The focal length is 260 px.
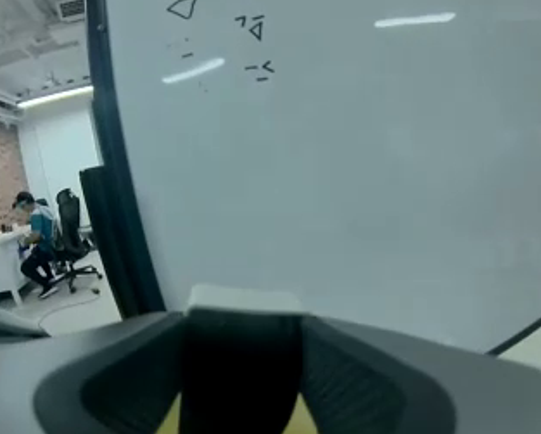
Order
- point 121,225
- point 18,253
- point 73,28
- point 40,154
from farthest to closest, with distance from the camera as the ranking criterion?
point 40,154
point 18,253
point 73,28
point 121,225

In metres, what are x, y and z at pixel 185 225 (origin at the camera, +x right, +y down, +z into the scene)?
(-0.067, 0.008, 0.201)

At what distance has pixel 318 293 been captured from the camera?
0.741ft

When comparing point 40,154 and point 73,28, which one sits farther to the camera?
point 40,154

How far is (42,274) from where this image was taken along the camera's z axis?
7.913ft

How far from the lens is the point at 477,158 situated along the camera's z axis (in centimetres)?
21.4

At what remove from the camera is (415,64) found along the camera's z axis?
0.188 metres

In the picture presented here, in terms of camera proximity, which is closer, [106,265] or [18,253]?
[106,265]

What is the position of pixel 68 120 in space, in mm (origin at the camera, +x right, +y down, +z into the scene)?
(-2556, -1169, 2587)

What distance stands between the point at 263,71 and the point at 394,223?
0.167 metres

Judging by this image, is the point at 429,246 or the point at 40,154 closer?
the point at 429,246

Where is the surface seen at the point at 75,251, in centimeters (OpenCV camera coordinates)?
(-217.2, 44.9, 249.1)

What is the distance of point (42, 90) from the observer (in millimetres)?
2373

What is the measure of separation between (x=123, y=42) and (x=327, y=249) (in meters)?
0.239

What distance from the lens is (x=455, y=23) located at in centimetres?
18.2

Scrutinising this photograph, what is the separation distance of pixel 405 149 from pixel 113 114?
0.793ft

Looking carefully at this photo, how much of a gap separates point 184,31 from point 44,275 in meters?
3.474

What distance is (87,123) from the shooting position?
8.719 feet

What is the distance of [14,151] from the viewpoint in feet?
8.052

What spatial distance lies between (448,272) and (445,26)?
0.235 m

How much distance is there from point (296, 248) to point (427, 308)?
0.516 ft

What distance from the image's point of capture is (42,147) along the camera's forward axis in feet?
8.475

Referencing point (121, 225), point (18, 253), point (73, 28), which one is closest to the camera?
point (121, 225)
